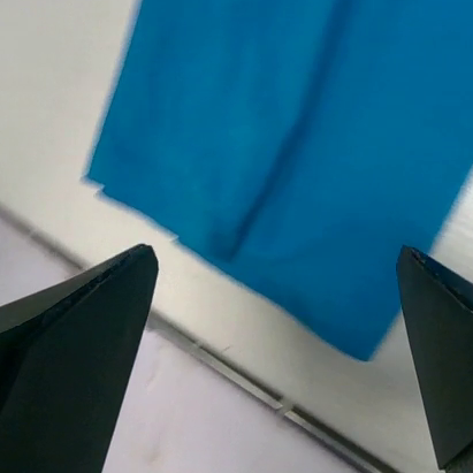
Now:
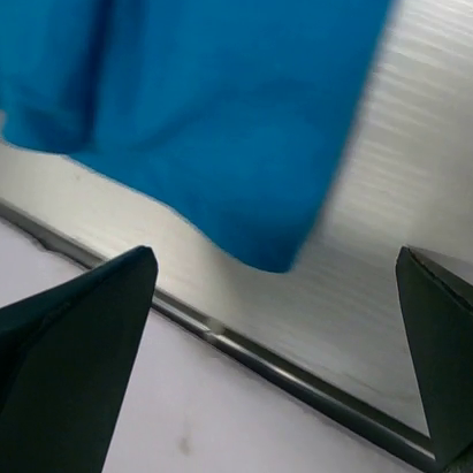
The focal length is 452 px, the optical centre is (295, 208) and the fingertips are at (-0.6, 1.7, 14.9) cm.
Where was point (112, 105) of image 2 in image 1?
[256, 234]
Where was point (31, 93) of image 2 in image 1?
[219, 222]
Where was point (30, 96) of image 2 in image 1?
[218, 223]
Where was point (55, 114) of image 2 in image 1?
[227, 237]
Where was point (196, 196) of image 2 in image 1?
[299, 295]
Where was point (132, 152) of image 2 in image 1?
[262, 264]
